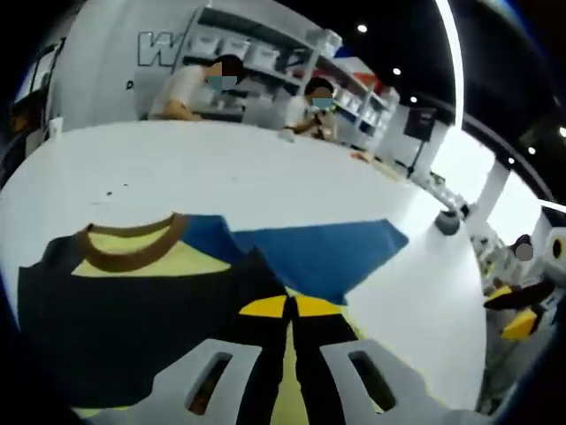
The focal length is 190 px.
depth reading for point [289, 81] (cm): 185.4
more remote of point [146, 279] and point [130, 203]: point [130, 203]
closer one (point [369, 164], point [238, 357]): point [238, 357]
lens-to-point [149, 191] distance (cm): 22.9
